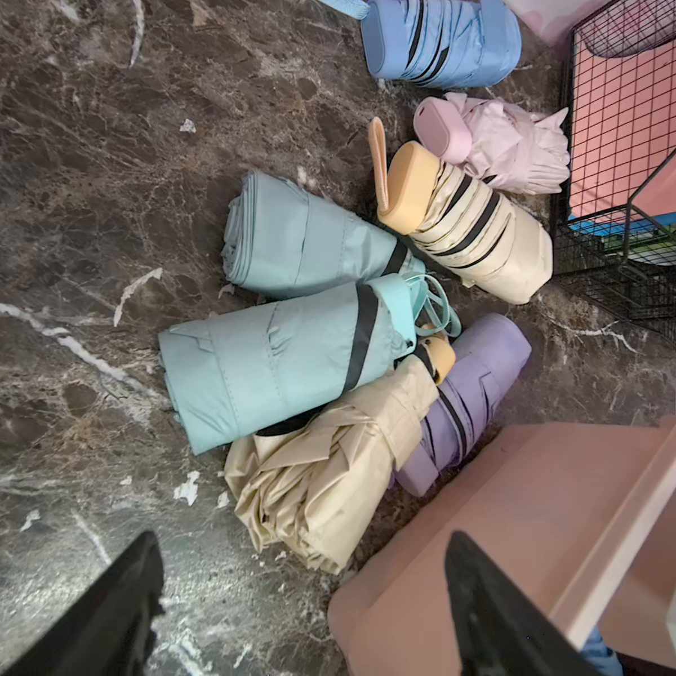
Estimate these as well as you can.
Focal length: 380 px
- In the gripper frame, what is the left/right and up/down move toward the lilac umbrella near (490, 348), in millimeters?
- The gripper should go 156 mm right and 61 mm down.
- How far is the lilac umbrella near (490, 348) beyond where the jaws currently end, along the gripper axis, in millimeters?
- About 213 mm along the axis.
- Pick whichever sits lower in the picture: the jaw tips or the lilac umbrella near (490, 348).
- In the picture, the jaw tips appear lower than the lilac umbrella near (490, 348).
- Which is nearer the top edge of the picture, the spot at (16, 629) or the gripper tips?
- The gripper tips are closer to the top edge than the spot at (16, 629).
